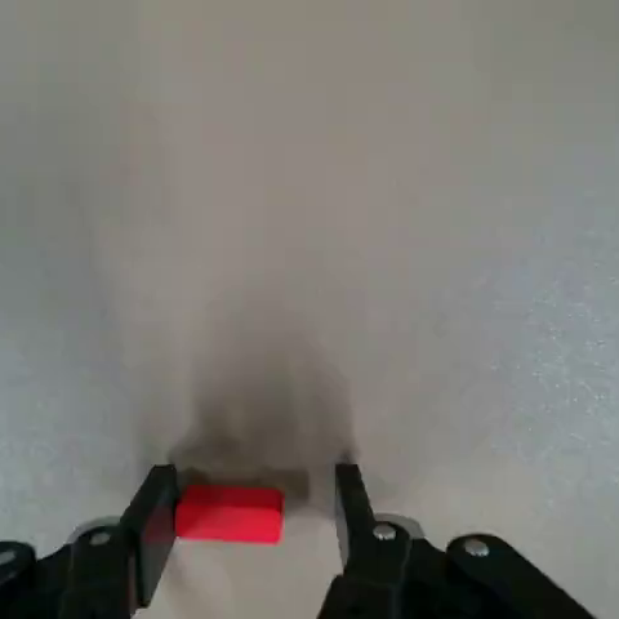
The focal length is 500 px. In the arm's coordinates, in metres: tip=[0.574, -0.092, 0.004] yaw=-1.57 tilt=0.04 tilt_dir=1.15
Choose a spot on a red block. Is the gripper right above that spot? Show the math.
Red block: pixel (212, 512)
Going straight down, the gripper lands at: (259, 486)
Gap right in the picture: about -0.013 m
Gap up in the picture: about -0.004 m
Picture right, in the arm's axes = (cos(yaw), sin(yaw)) = (cos(-1.57), sin(-1.57)) = (0.001, -1.000)
Picture up, in the arm's axes = (-sin(yaw), cos(yaw)) = (1.000, 0.001)
Move = gap right * picture right + gap up * picture up = -0.013 * (0.001, -1.000) + (-0.004) * (1.000, 0.001) = (-0.004, 0.013) m
New position = tip + move = (0.574, -0.092) + (-0.004, 0.013) = (0.570, -0.079) m
Length of the move = sqrt((-0.004)^2 + 0.013^2) = 0.014 m
Lined up (within 0.02 m)? 0.014 < 0.02, so yes
